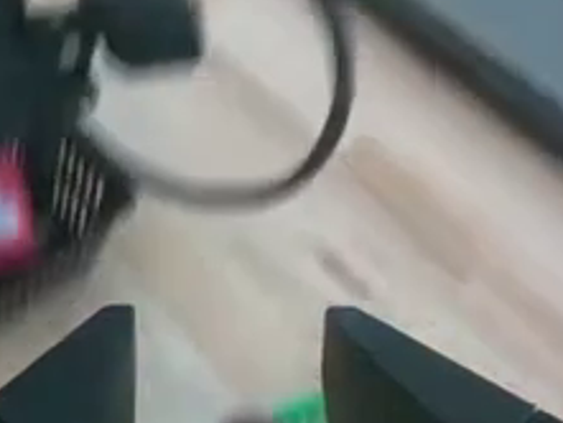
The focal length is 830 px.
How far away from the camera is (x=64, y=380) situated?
0.260 ft

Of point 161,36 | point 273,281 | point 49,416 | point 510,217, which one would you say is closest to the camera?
point 49,416

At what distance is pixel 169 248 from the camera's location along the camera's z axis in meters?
0.39

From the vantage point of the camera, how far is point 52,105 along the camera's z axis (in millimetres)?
260

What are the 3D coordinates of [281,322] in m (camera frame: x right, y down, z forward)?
(-0.001, 0.050, 0.381)

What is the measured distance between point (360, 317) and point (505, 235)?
34.5cm

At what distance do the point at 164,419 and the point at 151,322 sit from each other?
46 millimetres

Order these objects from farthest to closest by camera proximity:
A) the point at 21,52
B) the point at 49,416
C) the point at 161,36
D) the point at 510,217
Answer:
the point at 510,217
the point at 161,36
the point at 21,52
the point at 49,416

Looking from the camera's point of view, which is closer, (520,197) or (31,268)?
(31,268)

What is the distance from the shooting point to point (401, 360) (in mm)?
91

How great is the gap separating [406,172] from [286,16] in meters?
0.13

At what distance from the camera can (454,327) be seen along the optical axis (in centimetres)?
39.7

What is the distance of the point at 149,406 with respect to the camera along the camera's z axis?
13.53 inches

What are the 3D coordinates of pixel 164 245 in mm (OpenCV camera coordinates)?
(-57, 16, 393)

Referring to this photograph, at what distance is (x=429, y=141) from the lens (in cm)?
46.4

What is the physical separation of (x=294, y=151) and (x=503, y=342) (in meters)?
0.14

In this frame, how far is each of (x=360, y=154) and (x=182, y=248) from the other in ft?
0.38

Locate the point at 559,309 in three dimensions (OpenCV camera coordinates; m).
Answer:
(0.128, 0.046, 0.414)

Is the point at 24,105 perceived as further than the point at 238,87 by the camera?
No

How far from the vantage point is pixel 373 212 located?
1.404ft

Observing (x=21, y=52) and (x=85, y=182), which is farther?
(x=85, y=182)

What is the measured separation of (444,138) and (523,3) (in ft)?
5.26

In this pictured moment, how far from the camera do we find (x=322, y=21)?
1.665ft
